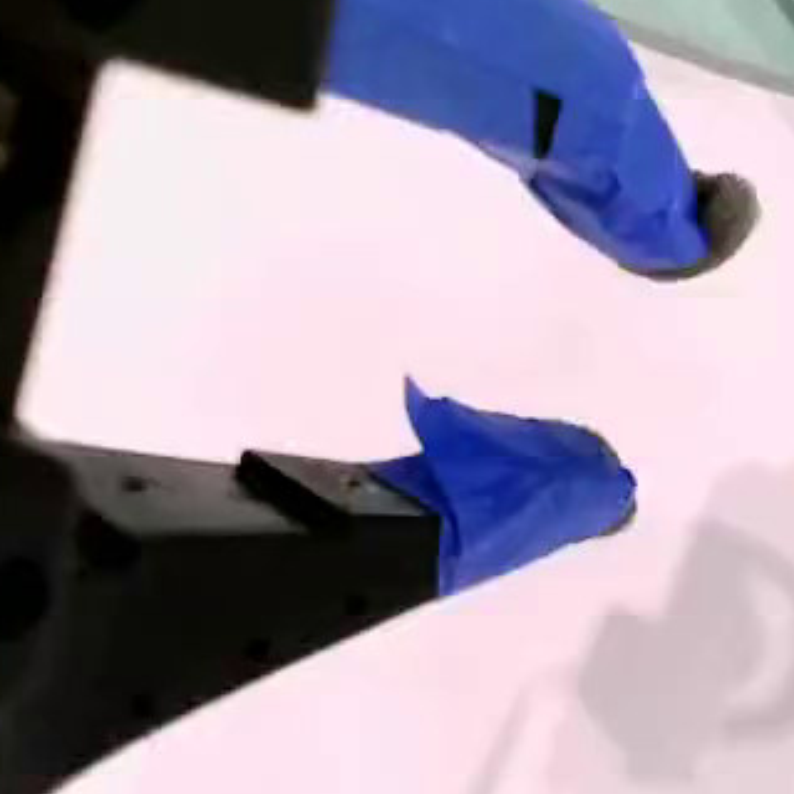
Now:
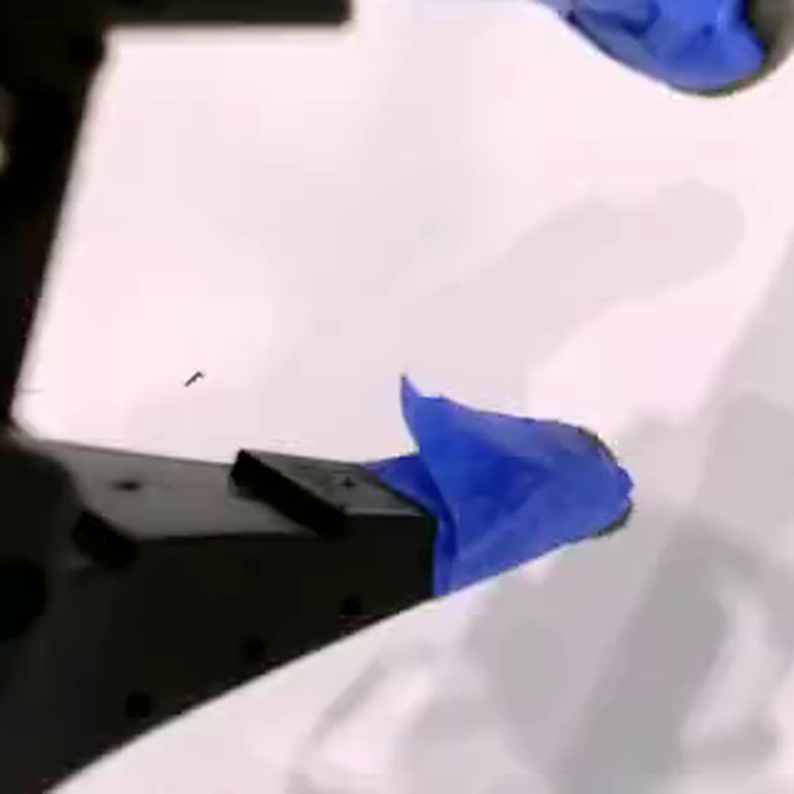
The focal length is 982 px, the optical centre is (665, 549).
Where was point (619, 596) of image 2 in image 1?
out of view
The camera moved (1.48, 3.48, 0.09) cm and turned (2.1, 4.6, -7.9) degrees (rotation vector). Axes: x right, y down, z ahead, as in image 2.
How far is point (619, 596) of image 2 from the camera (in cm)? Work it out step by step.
Match in image 1: out of view, so can't triangulate
Depth ~ 17.1 cm
